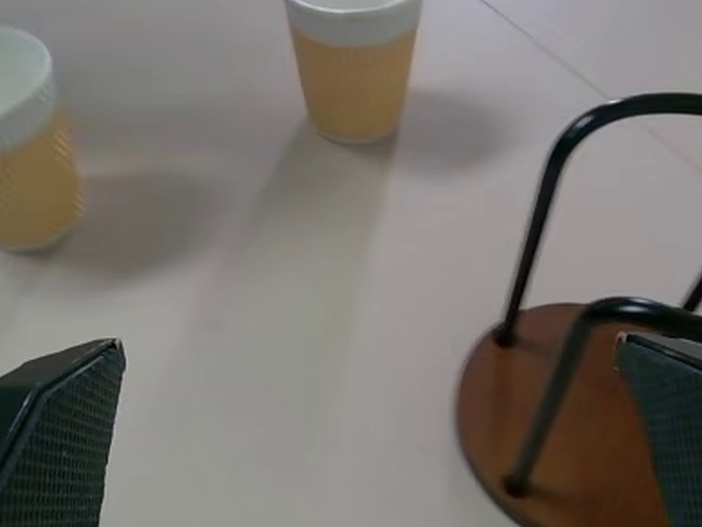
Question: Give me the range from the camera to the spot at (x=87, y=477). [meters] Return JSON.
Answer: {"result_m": 0.08}

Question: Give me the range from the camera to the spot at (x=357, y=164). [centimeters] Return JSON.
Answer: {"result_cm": 37}

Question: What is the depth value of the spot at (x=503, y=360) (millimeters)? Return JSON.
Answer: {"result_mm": 294}

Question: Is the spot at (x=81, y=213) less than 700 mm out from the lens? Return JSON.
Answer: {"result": true}

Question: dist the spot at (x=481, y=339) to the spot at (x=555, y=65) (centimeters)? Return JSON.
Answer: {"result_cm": 20}

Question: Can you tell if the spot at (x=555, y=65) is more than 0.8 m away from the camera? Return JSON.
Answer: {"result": false}

